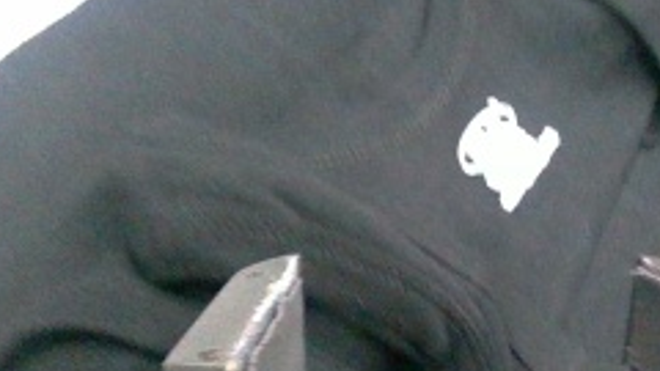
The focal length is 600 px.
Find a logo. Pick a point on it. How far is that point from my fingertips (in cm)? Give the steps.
Where the fingertips would meet: pixel (466, 300), depth ≈ 11.4 cm
Logo: pixel (507, 149), depth ≈ 19.3 cm
Forward = object depth - fingertip depth = 19.3 - 11.4 = 7.9 cm
Right of the fingertips ≈ 2.0 cm
Down from the fingertips ≈ -4.4 cm
Distance = √(forward² + right² + down²) = √(7.9² + 2.0² + (-4.4)²) = 9.3 cm
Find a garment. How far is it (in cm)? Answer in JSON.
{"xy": [246, 108], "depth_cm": 18.1}
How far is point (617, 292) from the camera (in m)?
0.186
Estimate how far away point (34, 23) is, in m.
0.179
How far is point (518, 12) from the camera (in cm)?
20.2
